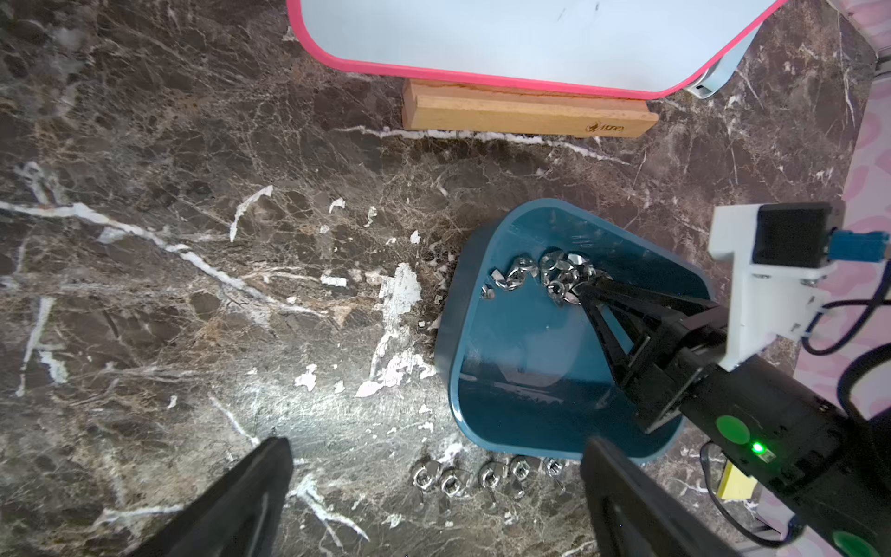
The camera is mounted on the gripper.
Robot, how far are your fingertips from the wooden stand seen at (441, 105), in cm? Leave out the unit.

16.2

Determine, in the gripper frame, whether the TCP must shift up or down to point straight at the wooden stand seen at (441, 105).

up

